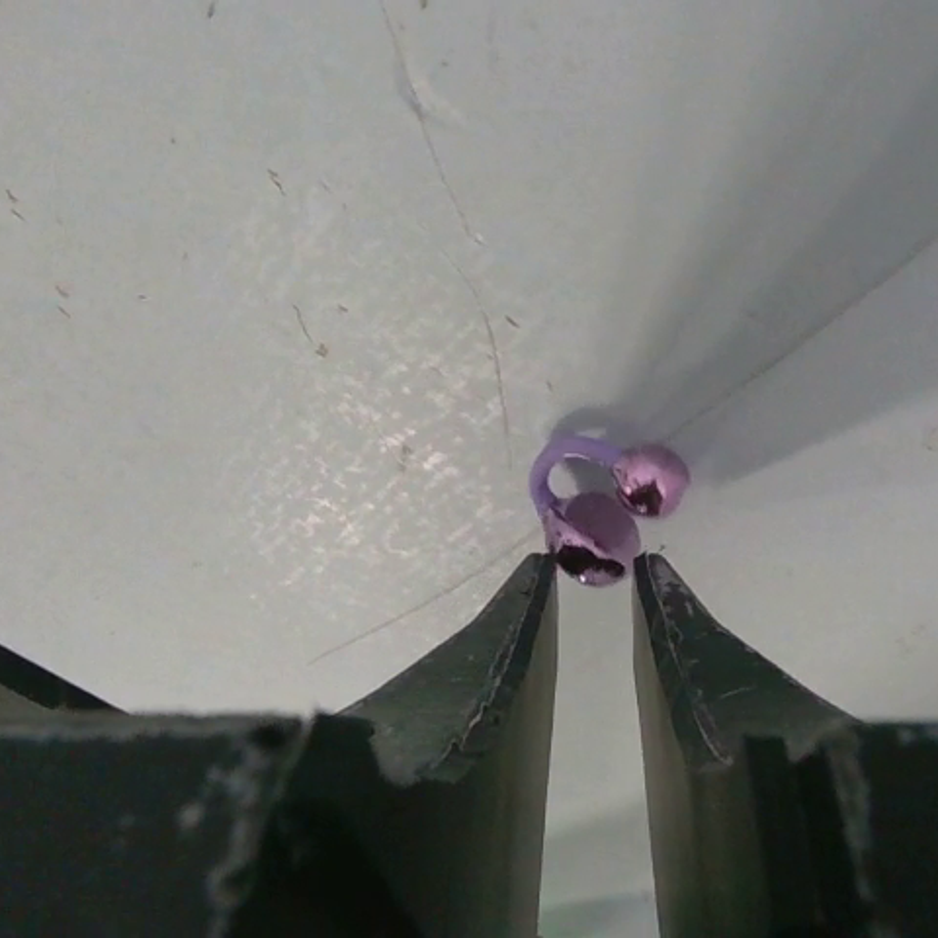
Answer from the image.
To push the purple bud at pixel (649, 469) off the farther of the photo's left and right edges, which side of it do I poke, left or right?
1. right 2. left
1. right
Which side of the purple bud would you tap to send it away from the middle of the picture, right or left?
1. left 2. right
1. left
